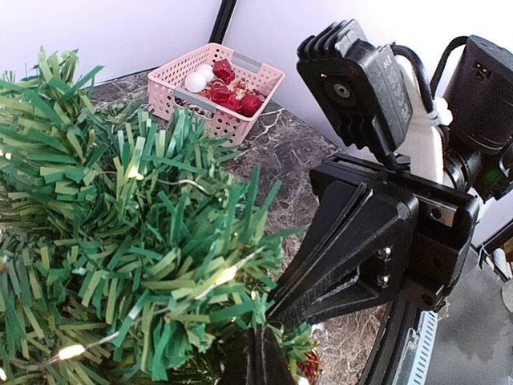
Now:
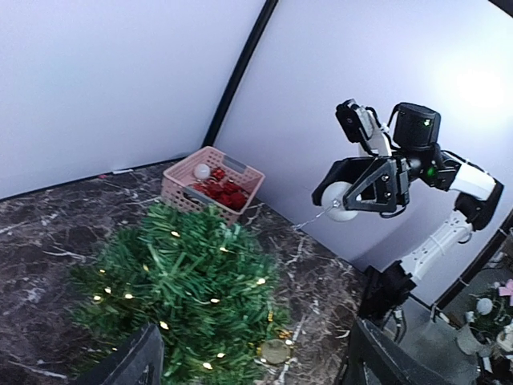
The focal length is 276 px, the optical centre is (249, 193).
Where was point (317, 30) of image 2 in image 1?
out of view
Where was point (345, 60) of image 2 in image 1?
out of view
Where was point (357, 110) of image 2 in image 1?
moved
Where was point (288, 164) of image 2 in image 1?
hidden
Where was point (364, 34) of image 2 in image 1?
out of view
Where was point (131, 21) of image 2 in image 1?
out of view
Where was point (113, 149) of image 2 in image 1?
[89, 58]
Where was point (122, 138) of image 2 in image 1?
[99, 43]
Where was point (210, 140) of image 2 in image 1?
[218, 37]
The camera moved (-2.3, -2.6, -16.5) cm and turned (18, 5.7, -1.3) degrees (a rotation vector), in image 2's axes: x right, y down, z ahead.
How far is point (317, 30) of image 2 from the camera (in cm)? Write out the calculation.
Same point in image 1: out of view, so can't triangulate
Depth ~ 75.0 cm
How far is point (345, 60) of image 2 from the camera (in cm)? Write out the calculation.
Same point in image 1: out of view, so can't triangulate
Depth ~ 73.4 cm
